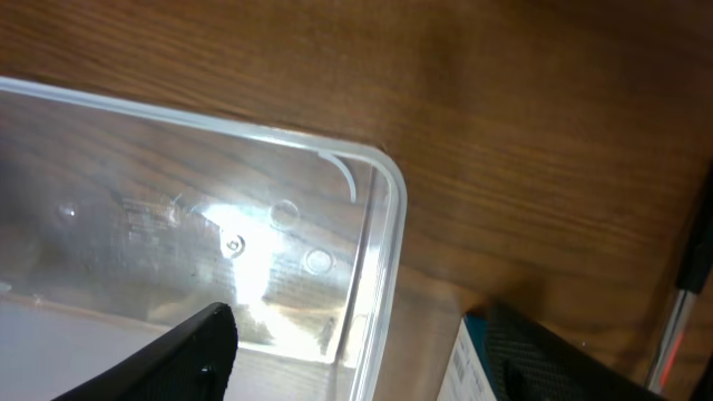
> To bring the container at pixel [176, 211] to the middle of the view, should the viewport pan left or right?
Left.
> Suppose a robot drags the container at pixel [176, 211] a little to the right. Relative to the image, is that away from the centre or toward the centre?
Toward the centre.
